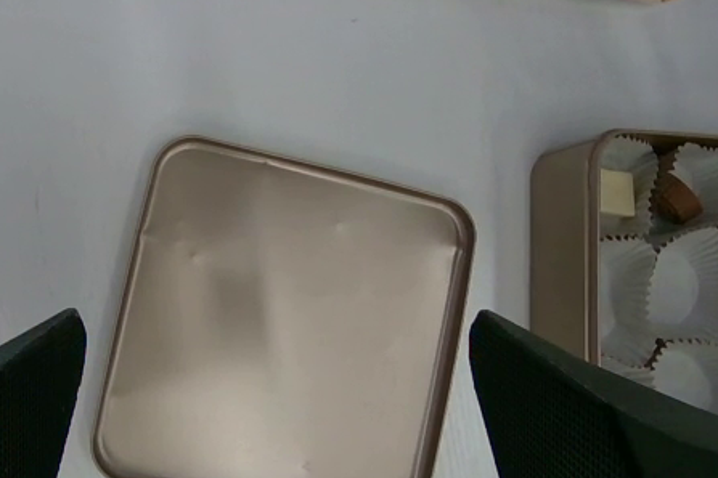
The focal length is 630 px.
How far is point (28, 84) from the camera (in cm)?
32.7
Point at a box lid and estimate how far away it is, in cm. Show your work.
Location: (286, 329)
Edges: (123, 303), (452, 369)
Apparent size = sqrt((452 - 123)**2 + (369 - 303)**2) = 336 px
Physical size ~ 19.0 cm
Depth = focal length * physical size / apparent size = 630 * 19.0 / 336 = 35.6 cm
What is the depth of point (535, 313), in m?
0.371
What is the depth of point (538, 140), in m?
0.384
